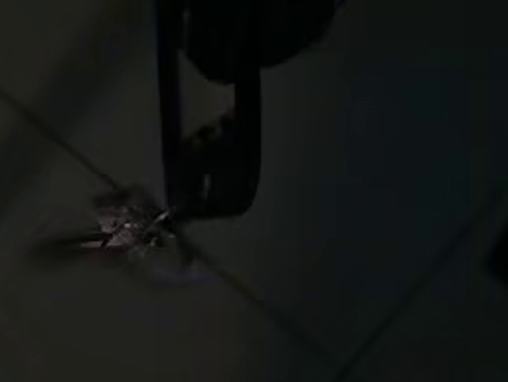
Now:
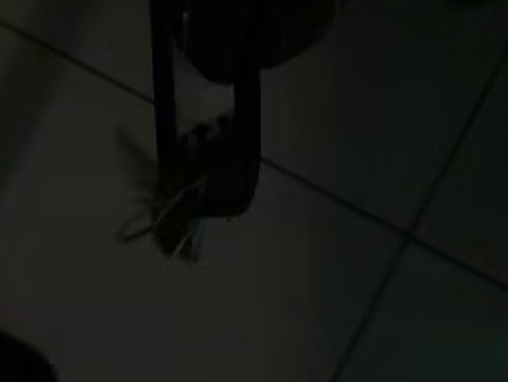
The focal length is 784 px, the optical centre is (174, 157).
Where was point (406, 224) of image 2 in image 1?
[344, 360]
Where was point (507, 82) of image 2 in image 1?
[469, 251]
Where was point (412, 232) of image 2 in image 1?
[348, 368]
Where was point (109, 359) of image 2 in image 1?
out of view
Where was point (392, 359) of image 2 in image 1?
out of view
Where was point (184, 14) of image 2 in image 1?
on the gripper
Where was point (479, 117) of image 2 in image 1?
[435, 278]
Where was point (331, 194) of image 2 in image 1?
[280, 319]
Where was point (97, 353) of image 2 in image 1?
out of view
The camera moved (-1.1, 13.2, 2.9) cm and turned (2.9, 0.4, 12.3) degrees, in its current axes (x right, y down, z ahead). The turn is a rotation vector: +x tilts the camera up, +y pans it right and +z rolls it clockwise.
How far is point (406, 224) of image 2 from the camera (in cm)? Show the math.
Same point in image 1: (344, 360)
Lens distortion: small
Without the rotation = (344, 360) rotated by (-2.9, -0.4, -12.3) degrees = (385, 361)
Parallax in y = 361 - 224 = 137 px
Pixels from centre = 361 - 157 = 204 px
Depth = (focal length × move down - pixels from centre × move ahead) / parallax = (784 × 13.2 - 204 × 2.9) / 137 = (10348.8 - 591.6) / 137 = 9757.2 / 137 = 71.2 cm
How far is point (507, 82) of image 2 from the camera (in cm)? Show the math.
Same point in image 1: (469, 251)
Lens distortion: small
Without the rotation = (469, 251) rotated by (-2.9, -0.4, -12.3) degrees = (482, 226)
Parallax in y = 226 - 82 = 144 px
Pixels from centre = 226 - 157 = 69 px
Depth = (focal length × move down - pixels from centre × move ahead) / parallax = (784 × 13.2 - 69 × 2.9) / 144 = (10348.8 - 200.1) / 144 = 10148.7 / 144 = 70.5 cm
